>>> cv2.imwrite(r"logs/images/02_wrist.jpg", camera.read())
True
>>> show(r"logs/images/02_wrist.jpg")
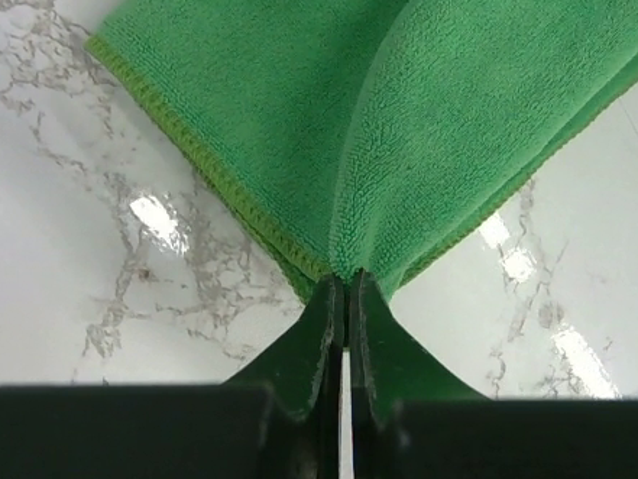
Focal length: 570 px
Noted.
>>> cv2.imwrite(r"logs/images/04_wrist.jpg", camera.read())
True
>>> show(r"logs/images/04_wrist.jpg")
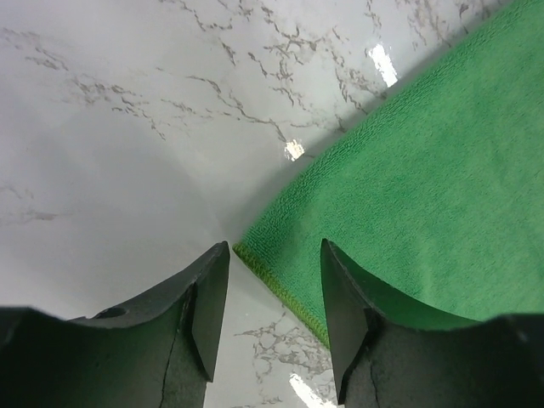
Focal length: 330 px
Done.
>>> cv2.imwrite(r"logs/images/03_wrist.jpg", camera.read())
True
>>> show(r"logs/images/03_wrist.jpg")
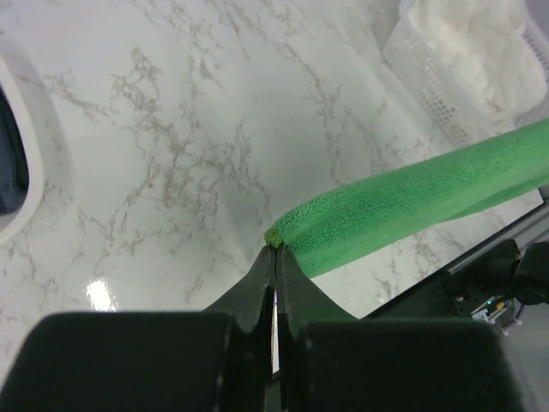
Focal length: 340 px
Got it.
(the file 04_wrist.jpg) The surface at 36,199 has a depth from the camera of 13.6 centimetres.
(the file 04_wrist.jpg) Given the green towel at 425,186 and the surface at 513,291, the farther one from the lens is the surface at 513,291.
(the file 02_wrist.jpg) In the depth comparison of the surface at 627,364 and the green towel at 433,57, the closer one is the green towel at 433,57.
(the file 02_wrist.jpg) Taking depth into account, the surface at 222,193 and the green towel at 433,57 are 8.4 centimetres apart.
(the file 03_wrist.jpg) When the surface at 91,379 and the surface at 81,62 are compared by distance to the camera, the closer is the surface at 91,379.
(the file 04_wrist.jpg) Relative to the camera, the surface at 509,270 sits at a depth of 21.8 centimetres.
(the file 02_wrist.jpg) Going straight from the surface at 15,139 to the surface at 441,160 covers 14.9 centimetres.
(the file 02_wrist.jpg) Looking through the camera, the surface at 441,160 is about 16.2 centimetres away.
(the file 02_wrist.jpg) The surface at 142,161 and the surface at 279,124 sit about 5.5 centimetres from each other.
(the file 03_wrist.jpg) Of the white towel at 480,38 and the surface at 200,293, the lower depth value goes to the surface at 200,293.
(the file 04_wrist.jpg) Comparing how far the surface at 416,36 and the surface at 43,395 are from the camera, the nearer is the surface at 43,395.
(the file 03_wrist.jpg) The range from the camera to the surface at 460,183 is 17.7 centimetres.
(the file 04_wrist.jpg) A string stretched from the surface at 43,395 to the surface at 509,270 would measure 25.6 centimetres.
